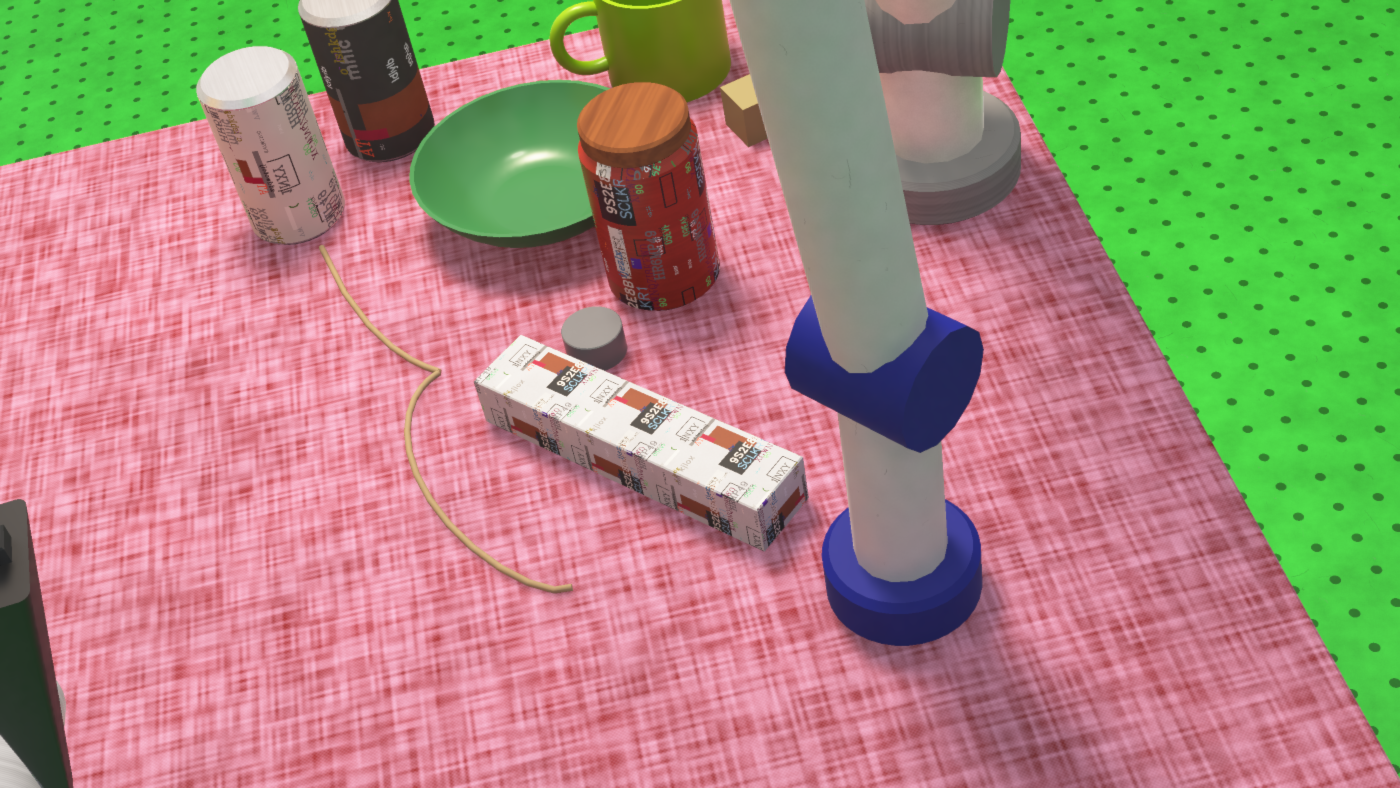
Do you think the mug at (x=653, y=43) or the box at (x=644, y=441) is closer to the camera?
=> Of the mug at (x=653, y=43) and the box at (x=644, y=441), the camera is closer to the box.
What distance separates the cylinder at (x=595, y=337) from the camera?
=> The cylinder at (x=595, y=337) is at a depth of 1097 mm.
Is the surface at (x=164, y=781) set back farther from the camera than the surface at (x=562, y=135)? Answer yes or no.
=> No
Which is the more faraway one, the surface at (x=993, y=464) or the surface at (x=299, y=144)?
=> From the camera's viewpoint, the farther of the surface at (x=993, y=464) and the surface at (x=299, y=144) is the surface at (x=299, y=144).
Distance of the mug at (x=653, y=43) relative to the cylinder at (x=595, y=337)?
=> A string stretched from the cylinder at (x=595, y=337) to the mug at (x=653, y=43) would measure 256 mm.
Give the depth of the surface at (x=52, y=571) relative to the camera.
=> The depth of the surface at (x=52, y=571) is 1053 mm.
